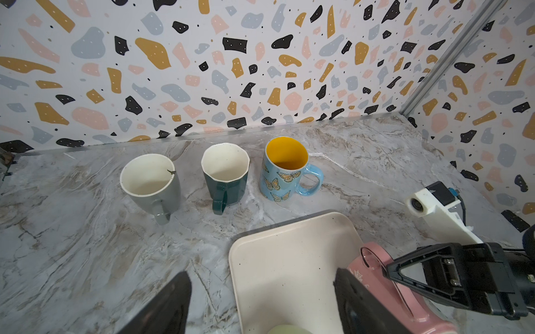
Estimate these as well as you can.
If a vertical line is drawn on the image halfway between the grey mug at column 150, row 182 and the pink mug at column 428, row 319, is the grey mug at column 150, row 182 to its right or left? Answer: left
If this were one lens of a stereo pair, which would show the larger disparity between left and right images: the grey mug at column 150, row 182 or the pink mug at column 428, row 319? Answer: the pink mug
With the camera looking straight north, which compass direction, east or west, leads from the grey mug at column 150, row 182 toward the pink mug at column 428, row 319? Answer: east
